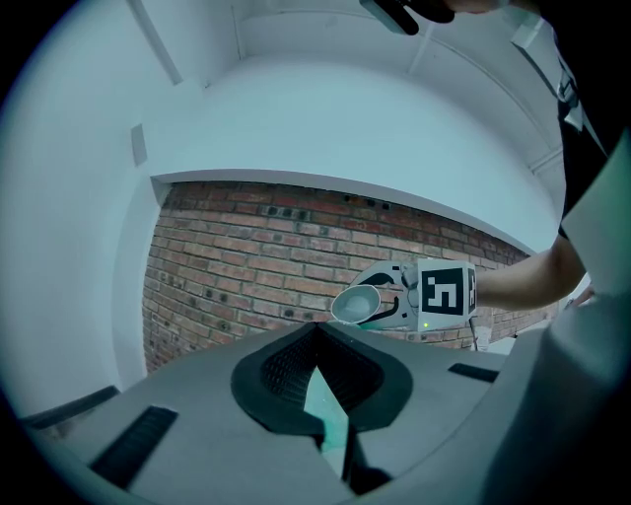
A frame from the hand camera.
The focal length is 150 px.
Please report the distance between the lens and the point at (x=244, y=208).
[A] 177 cm
[B] 65 cm
[C] 127 cm
[D] 90 cm
[B] 65 cm
What's the depth to the point at (x=320, y=300)?
[A] 84 cm
[B] 40 cm
[C] 27 cm
[D] 58 cm
[D] 58 cm
Say the depth of the point at (x=305, y=125).
[A] 25 cm
[B] 54 cm
[C] 11 cm
[D] 117 cm
[B] 54 cm
What depth would a depth sensor at the camera report for the point at (x=445, y=279)?
[A] 24 cm
[B] 14 cm
[C] 8 cm
[B] 14 cm
Give the depth of the point at (x=218, y=141) relative to the camera.
[A] 53 cm
[B] 30 cm
[A] 53 cm
